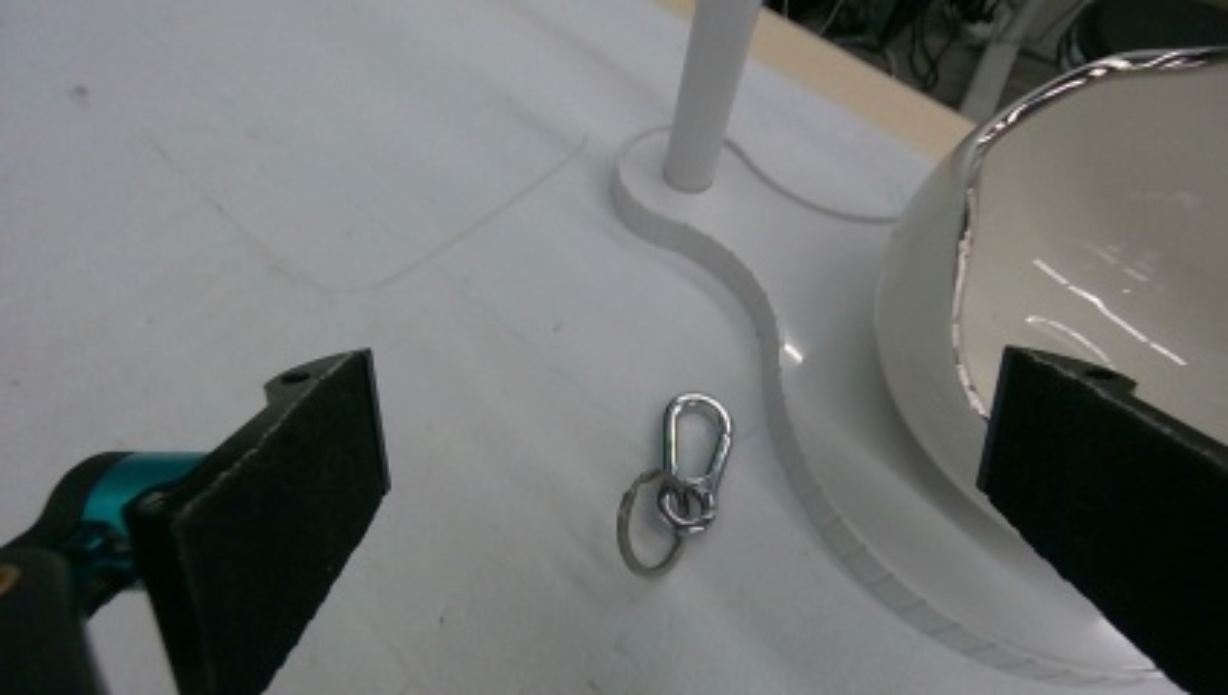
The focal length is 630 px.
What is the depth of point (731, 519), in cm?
19.1
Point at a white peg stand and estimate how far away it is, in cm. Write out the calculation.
Position in the image: (711, 88)
Edges: (679, 88), (733, 98)
Size in pixels = √((733 - 679)² + (98 - 88)²) = 55 px
Actual size ≈ 1.9 cm
Distance from the camera = focal length × actual size / size in pixels = 630 × 1.9 / 55 = 21.8 cm
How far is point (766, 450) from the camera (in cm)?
20.4
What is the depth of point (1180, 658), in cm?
6.5
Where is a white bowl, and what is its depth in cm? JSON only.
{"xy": [1070, 247], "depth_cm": 19.0}
